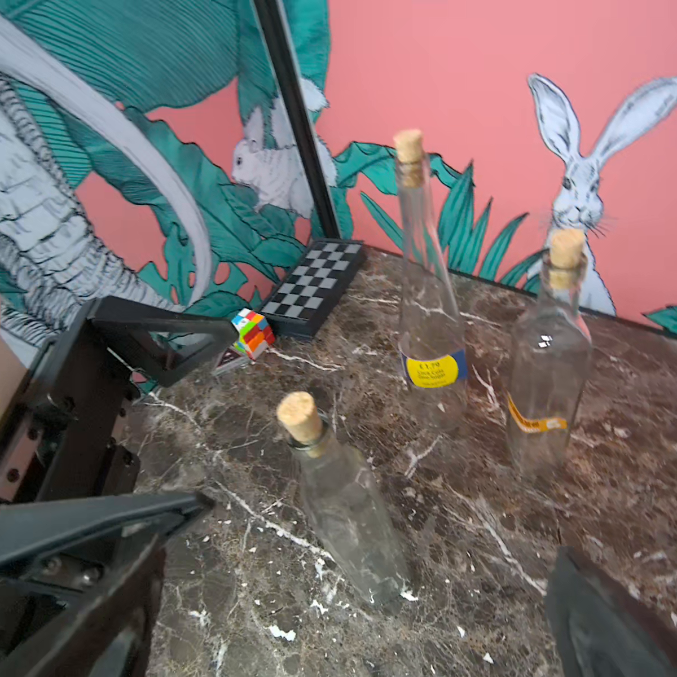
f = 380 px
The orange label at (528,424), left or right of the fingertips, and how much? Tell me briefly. 17 cm to the right, more or less.
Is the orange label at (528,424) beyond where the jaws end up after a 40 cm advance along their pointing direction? no
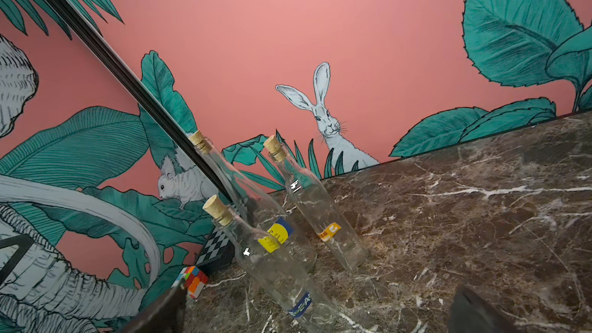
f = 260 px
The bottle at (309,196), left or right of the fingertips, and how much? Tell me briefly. 1 cm to the left, more or less.
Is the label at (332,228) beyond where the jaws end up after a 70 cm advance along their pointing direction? no
